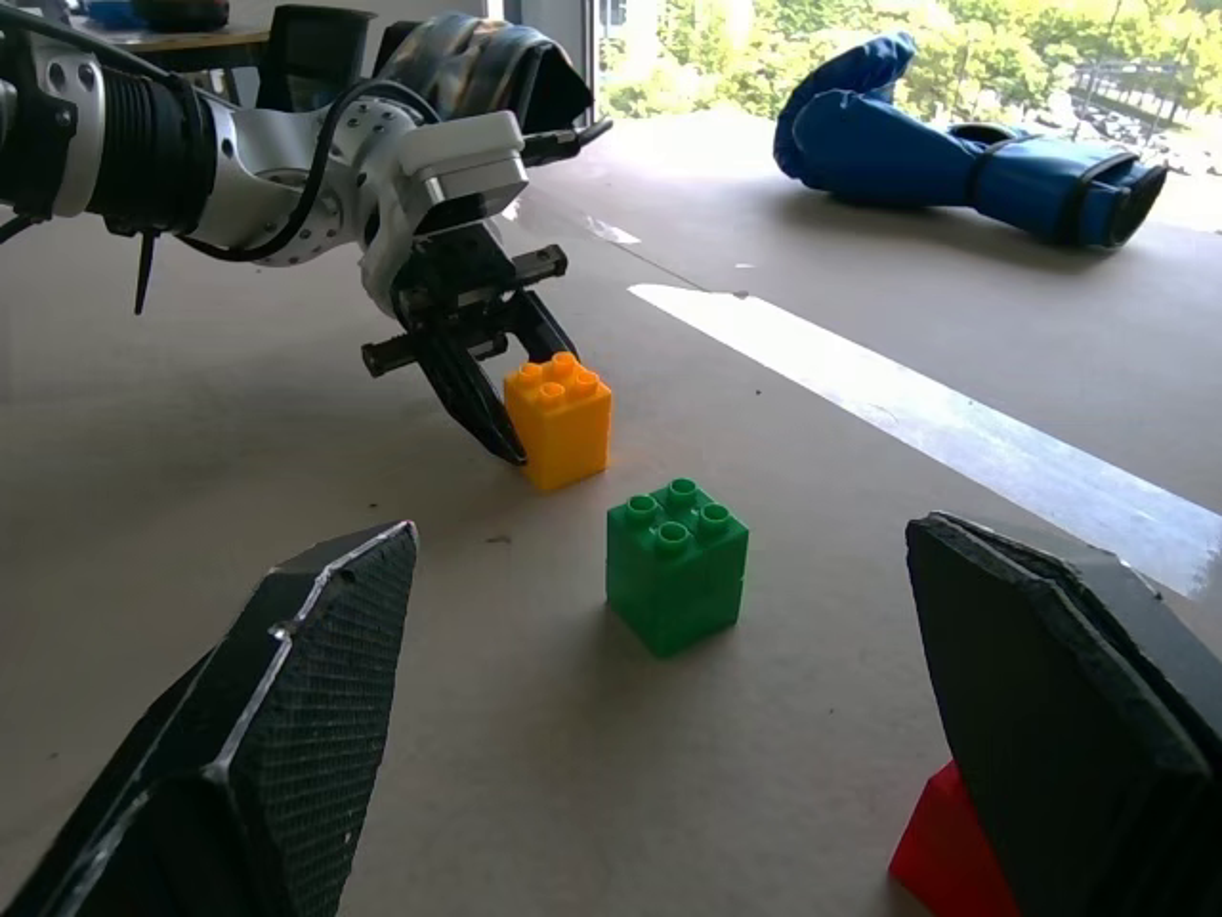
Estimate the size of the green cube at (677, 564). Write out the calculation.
Real size ≈ 4.6 cm
Edge pixels: (642, 494), (711, 633)
Size in pixels = √((711 − 642)² + (633 − 494)²) = 155 px
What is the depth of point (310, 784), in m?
0.07
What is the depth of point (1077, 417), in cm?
32.9
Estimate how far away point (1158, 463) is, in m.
0.30
